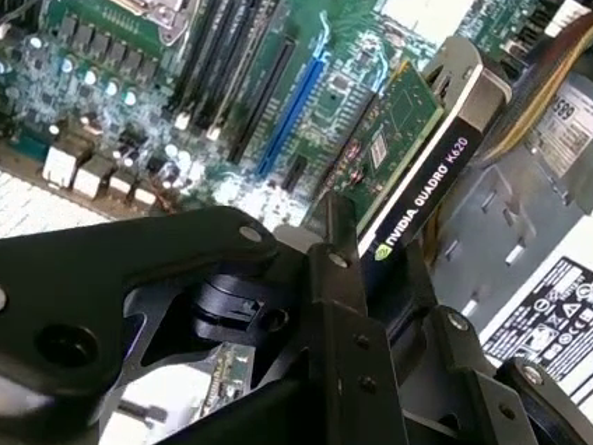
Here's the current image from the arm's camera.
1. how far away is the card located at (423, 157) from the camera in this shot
Approx. 5.0 inches
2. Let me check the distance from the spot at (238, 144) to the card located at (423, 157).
Approx. 10.2 inches
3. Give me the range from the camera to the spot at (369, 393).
Approx. 3.1 inches
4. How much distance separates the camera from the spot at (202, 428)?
Approx. 2.8 inches
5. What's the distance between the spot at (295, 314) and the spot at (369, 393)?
Approx. 1.4 inches
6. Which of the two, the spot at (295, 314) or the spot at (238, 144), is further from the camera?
The spot at (238, 144)
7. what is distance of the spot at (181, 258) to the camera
Approx. 3.6 inches
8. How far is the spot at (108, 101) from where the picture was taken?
Approx. 14.9 inches
